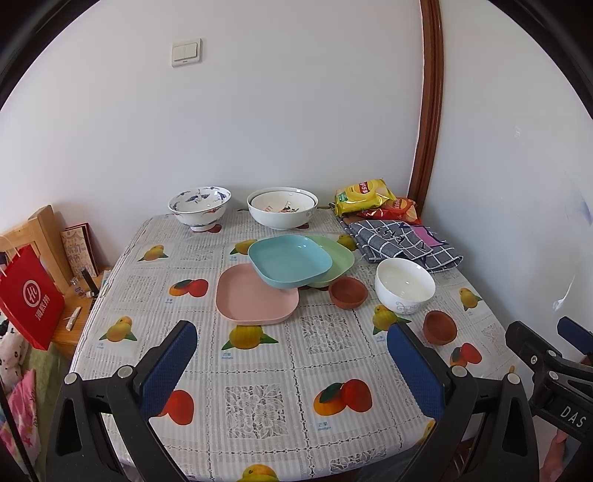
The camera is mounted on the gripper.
Find the depth of the spot at pixel (295, 358). Give it in m. Return JSON. Answer: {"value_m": 0.317}
Find the depth of the table at pixel (266, 404). Give it in m. Return JSON. Answer: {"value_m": 0.254}
Find the depth of the spot at pixel (363, 200). Give it in m. Return JSON. Answer: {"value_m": 0.628}
Find the depth of the spot at pixel (235, 343). Give it in m. Return JSON. Answer: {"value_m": 0.330}
